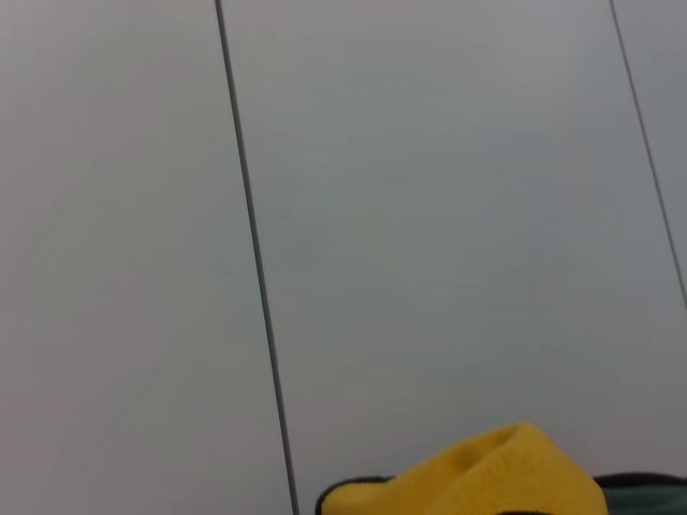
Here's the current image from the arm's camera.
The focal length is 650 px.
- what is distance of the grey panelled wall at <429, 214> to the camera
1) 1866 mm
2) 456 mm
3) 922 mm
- 2
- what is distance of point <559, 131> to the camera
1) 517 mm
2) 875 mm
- 1
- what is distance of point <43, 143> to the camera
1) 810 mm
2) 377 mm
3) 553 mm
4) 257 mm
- 2
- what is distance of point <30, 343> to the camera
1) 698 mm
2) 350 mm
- 2
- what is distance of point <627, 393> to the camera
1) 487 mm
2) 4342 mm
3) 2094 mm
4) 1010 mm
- 1
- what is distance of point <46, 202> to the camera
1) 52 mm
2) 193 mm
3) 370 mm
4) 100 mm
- 3
